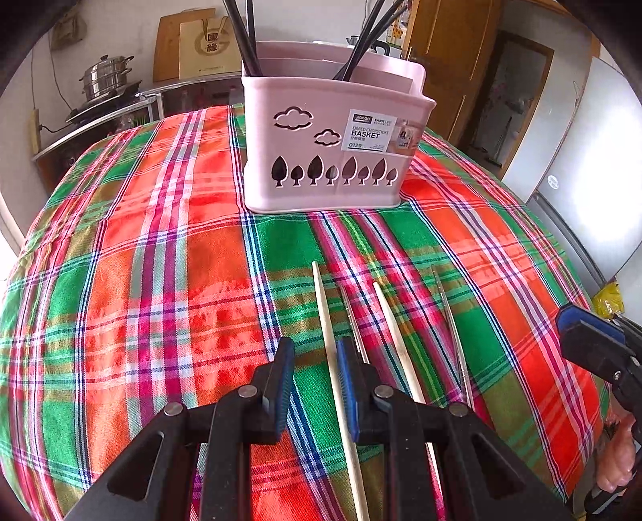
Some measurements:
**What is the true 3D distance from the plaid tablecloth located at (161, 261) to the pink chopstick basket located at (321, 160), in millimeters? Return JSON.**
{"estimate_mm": 139}

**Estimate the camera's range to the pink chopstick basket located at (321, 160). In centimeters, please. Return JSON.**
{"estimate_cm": 17.1}

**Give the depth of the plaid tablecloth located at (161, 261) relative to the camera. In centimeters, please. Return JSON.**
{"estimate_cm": 14.8}

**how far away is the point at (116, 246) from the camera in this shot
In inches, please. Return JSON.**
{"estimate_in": 5.9}

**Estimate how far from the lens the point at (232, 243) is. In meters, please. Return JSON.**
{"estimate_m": 0.165}

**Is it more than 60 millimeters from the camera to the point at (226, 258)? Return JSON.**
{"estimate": true}

